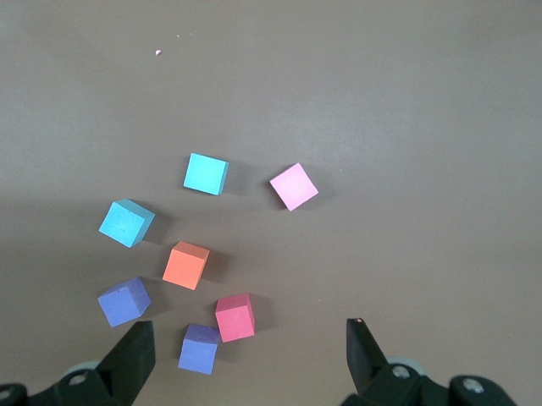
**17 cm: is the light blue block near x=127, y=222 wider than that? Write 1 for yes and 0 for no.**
0

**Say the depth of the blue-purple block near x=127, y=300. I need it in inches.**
about 23 in

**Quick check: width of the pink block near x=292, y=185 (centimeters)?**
about 6 cm

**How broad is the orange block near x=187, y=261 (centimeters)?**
about 6 cm

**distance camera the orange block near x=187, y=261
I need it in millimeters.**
about 570 mm

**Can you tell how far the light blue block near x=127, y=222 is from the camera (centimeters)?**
about 56 cm

